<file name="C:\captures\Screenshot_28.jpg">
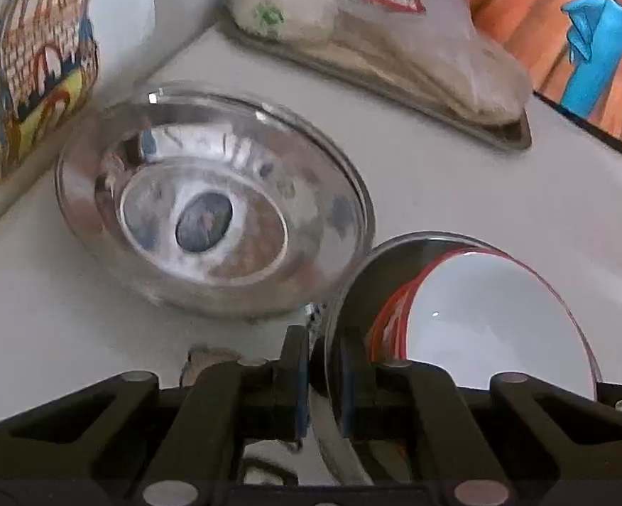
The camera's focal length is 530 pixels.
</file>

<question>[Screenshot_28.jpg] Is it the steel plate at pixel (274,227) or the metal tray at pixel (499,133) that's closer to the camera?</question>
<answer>steel plate</answer>
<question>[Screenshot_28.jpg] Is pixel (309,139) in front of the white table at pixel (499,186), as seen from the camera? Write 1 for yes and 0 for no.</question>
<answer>1</answer>
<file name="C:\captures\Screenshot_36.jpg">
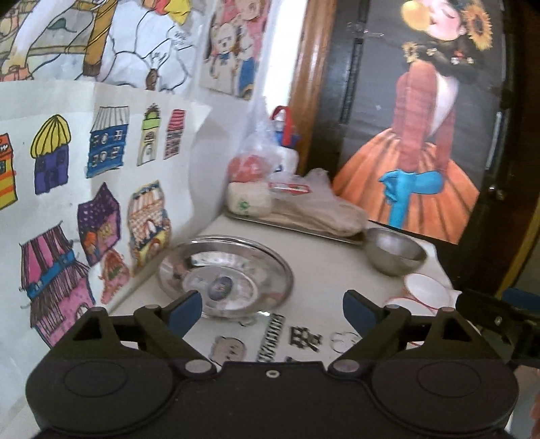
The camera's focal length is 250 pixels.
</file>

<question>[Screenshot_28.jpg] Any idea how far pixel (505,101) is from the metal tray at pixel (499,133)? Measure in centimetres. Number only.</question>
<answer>3.1</answer>
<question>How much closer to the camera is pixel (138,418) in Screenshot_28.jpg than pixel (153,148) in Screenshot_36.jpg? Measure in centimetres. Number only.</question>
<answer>16.8</answer>
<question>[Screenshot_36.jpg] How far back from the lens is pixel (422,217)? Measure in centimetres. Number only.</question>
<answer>85.9</answer>
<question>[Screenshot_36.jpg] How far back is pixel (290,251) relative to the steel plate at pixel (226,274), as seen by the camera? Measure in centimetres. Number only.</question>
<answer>10.1</answer>
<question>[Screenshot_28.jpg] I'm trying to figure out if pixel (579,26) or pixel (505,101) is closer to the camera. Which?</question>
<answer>pixel (505,101)</answer>
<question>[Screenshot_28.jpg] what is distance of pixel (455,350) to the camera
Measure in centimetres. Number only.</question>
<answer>17.1</answer>
